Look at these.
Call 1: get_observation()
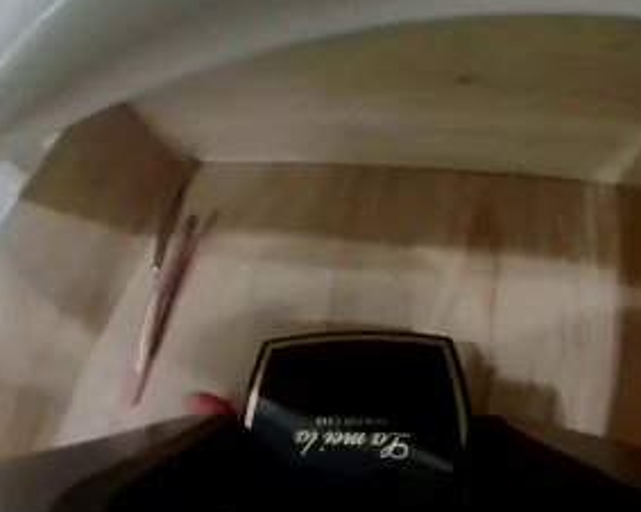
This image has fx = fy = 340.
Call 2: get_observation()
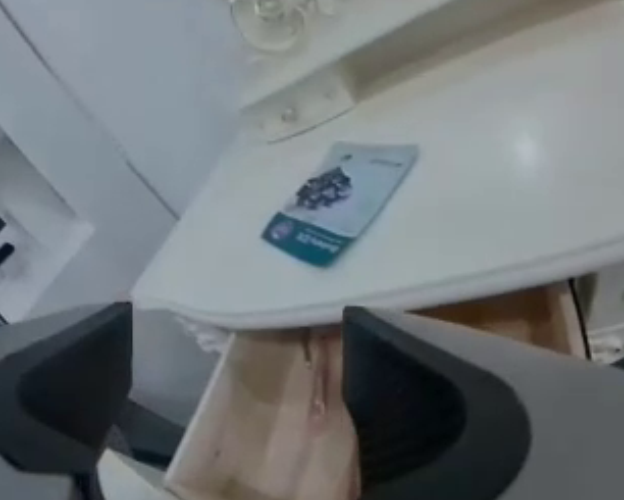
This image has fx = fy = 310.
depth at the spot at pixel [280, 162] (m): 0.435
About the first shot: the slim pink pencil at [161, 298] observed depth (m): 0.183
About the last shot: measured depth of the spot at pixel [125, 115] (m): 0.721
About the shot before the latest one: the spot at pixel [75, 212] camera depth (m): 0.189
